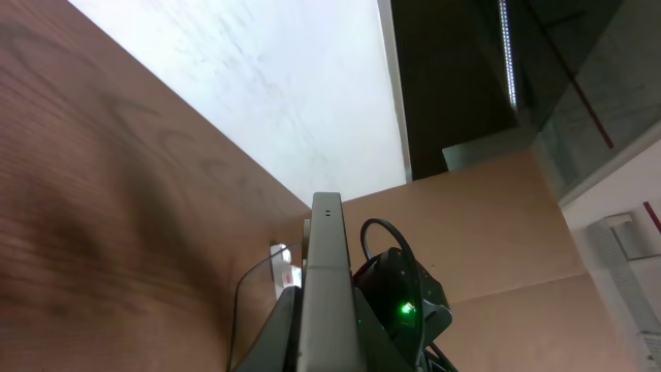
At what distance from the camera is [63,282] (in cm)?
30.1

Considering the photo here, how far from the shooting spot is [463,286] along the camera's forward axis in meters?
0.993

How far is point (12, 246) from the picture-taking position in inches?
10.60

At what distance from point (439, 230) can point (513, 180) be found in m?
0.282

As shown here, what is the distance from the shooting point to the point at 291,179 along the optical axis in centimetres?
97.8

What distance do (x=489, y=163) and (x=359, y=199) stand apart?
1.462 ft

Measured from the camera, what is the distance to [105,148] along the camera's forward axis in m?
0.388

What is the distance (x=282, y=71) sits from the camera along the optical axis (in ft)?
1.881

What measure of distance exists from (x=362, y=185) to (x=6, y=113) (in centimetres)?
91.5

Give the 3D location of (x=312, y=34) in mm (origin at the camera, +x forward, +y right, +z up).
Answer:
(512, -32, 232)

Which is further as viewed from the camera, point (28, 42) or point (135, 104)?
point (135, 104)

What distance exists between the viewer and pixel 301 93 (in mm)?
635

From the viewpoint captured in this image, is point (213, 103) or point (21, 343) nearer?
point (21, 343)

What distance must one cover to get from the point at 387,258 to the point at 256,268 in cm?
47.6

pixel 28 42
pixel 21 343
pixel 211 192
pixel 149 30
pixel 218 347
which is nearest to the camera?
pixel 21 343

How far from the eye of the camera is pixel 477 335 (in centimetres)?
93.8

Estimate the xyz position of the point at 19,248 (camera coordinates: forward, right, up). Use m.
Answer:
(0.273, -0.258, -0.051)
